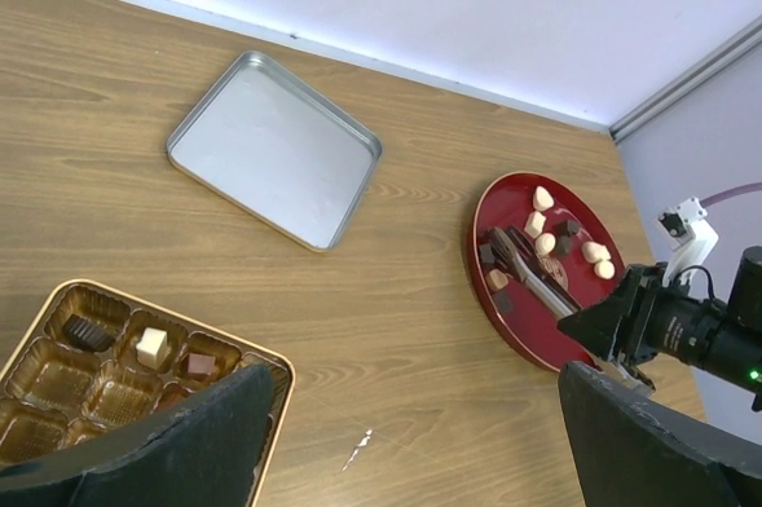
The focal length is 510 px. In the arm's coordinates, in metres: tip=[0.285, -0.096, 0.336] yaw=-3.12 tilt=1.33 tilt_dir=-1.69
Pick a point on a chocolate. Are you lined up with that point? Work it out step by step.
Chocolate: pixel (84, 335)
Going straight down, the gripper lands at: (212, 474)
Offset right in the picture ≈ -0.109 m
Offset up in the picture ≈ 0.089 m
Picture right, in the arm's axes = (cos(yaw), sin(yaw)) = (cos(-3.12), sin(-3.12)) = (-1.000, -0.022)
Picture up, in the arm's axes = (-sin(yaw), cos(yaw)) = (0.022, -1.000)
Move = offset right * picture right + offset up * picture up = -0.109 * (-1.000, -0.022) + 0.089 * (0.022, -1.000) = (0.111, -0.087) m
Goal = tip + move = (0.285, -0.096) + (0.111, -0.087) = (0.396, -0.183) m
Length of the move = sqrt(0.111^2 + (-0.087)^2) = 0.141 m
Lined up (within 0.02 m)? 0.141 >= 0.02, so no
